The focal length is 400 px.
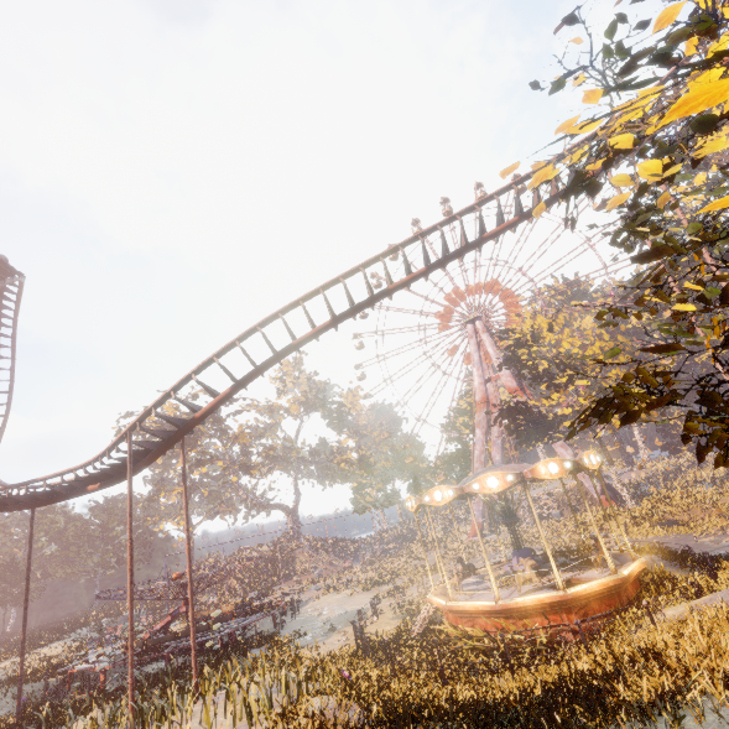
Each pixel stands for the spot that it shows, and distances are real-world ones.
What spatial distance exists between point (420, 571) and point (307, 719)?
23851 millimetres

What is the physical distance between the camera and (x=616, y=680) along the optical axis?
710 centimetres

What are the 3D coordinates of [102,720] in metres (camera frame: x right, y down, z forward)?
(-9.84, 13.39, 14.55)

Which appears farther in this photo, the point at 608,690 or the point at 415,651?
the point at 415,651

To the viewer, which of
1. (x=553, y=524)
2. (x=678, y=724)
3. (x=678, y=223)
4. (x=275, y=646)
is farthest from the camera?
(x=553, y=524)

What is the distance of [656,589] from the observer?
42.1 feet

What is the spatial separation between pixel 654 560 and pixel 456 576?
7.94 meters

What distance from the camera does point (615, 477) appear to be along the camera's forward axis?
32.8m

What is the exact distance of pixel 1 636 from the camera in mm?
48170

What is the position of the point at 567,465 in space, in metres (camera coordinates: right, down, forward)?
(6.76, 3.40, 13.13)

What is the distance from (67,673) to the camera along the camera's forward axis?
22.3 metres

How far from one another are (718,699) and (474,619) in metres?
8.73

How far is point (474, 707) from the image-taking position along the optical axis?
756 cm

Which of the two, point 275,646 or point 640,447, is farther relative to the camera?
point 640,447

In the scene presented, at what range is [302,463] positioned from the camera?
217ft

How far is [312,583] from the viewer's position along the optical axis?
127 feet

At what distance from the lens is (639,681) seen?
6.42 meters

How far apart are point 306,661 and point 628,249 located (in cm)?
1822

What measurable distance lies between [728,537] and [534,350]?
58.9 feet

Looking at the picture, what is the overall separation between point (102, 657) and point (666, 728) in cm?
2711

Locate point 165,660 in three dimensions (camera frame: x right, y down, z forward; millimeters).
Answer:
(-9810, 14593, 19169)

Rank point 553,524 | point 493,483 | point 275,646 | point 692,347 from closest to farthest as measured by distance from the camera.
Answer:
point 493,483, point 275,646, point 553,524, point 692,347

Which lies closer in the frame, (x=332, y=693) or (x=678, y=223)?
(x=332, y=693)
